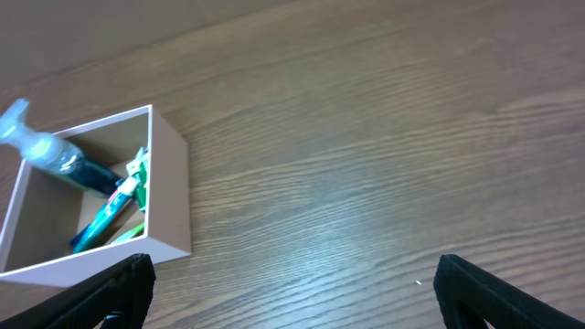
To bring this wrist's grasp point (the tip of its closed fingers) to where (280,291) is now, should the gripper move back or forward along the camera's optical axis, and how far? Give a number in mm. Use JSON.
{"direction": "forward", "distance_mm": 262}

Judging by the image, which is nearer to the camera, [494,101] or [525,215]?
[525,215]

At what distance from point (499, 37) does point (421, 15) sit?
130 mm

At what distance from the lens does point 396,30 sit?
1.708 ft

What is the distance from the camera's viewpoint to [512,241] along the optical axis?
33.5cm

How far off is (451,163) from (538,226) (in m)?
0.116

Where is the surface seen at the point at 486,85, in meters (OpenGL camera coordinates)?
(0.292, 0.116, -0.436)

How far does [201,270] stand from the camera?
387 mm

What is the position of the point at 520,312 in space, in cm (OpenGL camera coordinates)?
(4.8, -3.1, -6.1)

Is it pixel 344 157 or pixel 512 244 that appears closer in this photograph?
pixel 512 244

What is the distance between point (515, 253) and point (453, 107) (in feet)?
0.685

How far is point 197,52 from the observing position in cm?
59.2

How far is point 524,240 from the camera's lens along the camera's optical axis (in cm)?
33.3

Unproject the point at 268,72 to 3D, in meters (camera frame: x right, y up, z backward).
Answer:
(-0.039, 0.162, -0.530)

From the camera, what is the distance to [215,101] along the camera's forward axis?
1.706ft

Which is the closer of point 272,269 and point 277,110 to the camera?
point 272,269

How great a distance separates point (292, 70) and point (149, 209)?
1.084 feet

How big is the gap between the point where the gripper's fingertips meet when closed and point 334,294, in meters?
0.281

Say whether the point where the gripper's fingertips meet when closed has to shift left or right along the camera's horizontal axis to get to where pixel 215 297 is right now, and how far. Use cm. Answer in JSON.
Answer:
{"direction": "left", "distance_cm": 9.3}

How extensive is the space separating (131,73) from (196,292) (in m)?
0.463

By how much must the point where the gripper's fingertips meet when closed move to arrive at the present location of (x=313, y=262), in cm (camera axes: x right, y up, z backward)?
(3.0, -8.8, -27.0)

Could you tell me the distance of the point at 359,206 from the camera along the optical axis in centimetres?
38.7

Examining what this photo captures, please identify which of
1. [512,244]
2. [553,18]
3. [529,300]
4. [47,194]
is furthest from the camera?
[553,18]

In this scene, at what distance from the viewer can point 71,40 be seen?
1.966ft

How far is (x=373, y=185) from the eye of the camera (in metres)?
0.396

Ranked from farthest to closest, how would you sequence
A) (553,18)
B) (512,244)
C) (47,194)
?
(553,18)
(47,194)
(512,244)
